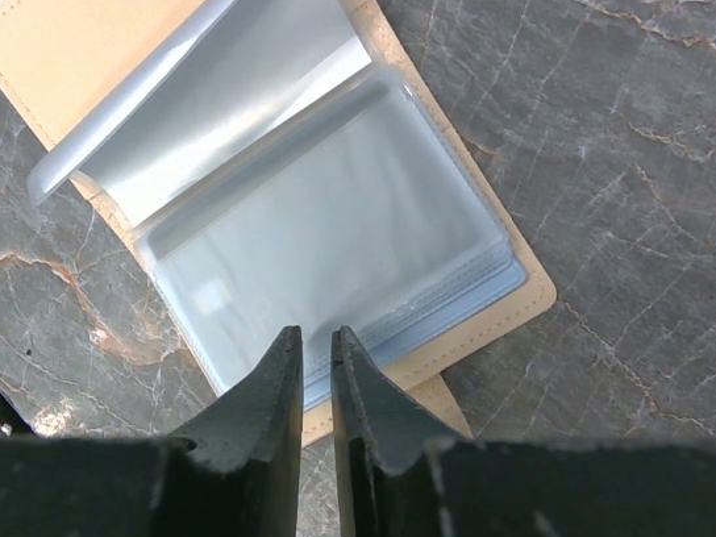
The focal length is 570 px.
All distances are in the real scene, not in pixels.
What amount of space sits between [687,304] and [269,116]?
128 mm

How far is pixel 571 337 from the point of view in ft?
0.543

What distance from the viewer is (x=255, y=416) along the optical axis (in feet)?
0.283

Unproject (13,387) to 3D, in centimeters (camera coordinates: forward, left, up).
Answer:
(19.1, 12.1, -4.2)

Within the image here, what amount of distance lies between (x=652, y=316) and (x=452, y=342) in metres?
0.055

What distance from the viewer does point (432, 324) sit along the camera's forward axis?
164 mm

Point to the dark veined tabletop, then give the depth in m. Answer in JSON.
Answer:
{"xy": [689, 153], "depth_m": 0.160}

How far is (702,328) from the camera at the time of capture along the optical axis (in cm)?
16.1

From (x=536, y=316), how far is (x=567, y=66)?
0.232ft

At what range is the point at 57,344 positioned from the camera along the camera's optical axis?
18.8 cm

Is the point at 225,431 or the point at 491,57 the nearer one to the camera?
the point at 225,431

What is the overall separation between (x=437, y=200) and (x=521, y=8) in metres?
0.059

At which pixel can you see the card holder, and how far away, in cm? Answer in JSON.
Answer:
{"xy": [96, 34], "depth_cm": 15.9}

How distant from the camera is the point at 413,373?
0.168 m

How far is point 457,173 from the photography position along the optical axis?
0.527 feet

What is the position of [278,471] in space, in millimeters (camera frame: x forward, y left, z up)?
(84, 12, -30)

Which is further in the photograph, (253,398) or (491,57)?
(491,57)

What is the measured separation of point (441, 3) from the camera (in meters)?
0.166

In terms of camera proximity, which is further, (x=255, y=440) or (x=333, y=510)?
(x=333, y=510)
